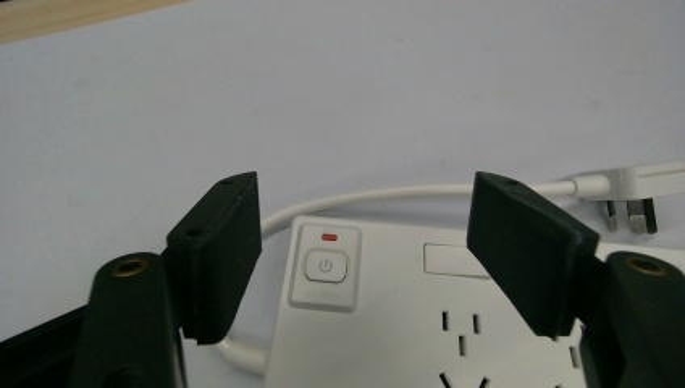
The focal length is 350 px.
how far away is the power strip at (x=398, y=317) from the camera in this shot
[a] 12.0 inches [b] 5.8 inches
b
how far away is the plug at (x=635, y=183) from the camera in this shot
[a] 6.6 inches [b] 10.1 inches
a
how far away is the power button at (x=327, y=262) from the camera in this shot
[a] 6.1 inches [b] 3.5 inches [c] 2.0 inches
a
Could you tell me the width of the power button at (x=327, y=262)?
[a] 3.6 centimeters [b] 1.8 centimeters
b
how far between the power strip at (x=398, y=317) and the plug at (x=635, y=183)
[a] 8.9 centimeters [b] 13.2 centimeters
b
